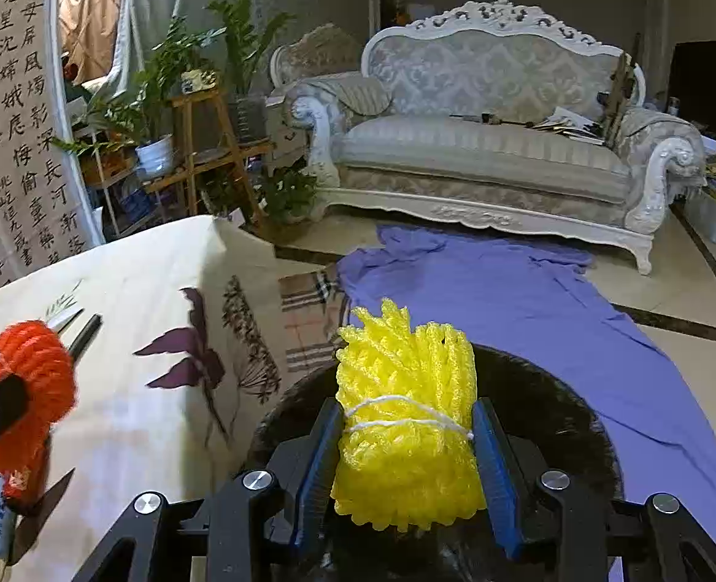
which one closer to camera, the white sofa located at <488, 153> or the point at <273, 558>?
the point at <273, 558>
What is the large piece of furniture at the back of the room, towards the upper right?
It is an ornate sofa with a carved white frame.
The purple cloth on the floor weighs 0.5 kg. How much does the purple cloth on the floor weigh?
The purple cloth weighs 0.5 kg.
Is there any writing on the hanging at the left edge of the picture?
Yes, there is.
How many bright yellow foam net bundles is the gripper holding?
The gripper is holding one yellow bundle.
